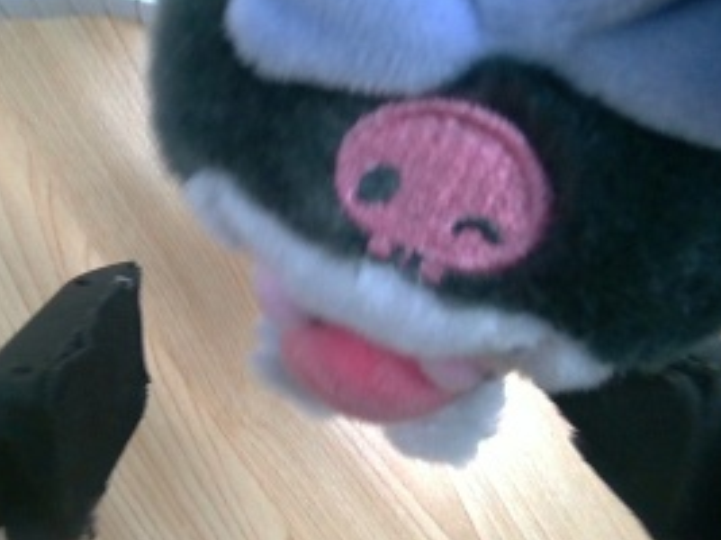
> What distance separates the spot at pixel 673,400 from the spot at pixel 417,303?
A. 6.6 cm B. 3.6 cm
B.
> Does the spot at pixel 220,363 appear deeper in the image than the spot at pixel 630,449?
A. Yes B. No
A.
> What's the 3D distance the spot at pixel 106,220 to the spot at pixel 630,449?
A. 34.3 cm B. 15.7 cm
B.
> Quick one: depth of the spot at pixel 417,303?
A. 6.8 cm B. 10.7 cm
A.
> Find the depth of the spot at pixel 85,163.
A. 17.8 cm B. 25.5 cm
A.
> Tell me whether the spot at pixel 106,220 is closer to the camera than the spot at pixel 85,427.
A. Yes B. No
B.
